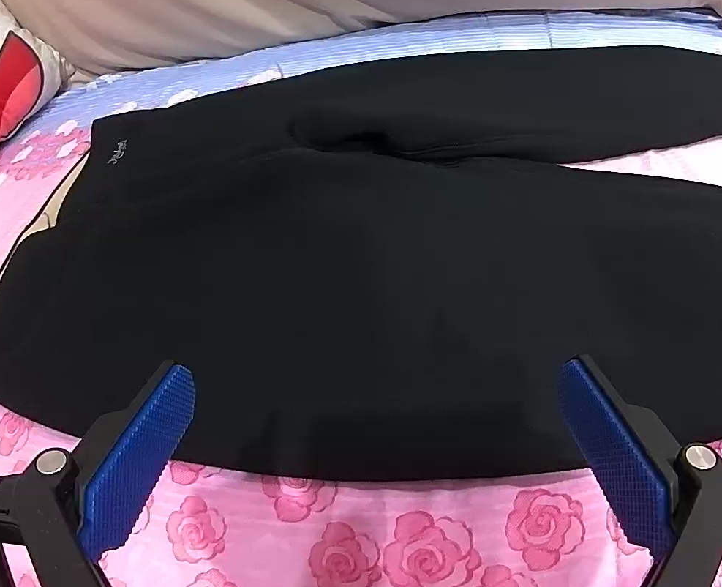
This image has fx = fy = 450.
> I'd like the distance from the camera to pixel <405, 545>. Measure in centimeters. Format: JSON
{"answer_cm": 16.0}
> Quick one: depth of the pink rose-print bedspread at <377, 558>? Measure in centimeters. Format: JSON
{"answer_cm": 15.8}
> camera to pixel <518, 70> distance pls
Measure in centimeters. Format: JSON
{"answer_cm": 35.4}
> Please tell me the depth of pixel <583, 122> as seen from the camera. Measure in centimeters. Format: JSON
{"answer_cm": 29.6}
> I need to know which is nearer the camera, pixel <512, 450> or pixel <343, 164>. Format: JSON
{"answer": "pixel <512, 450>"}
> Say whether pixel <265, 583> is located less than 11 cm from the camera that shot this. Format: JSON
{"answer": false}
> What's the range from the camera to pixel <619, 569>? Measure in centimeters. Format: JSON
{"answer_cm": 13.4}
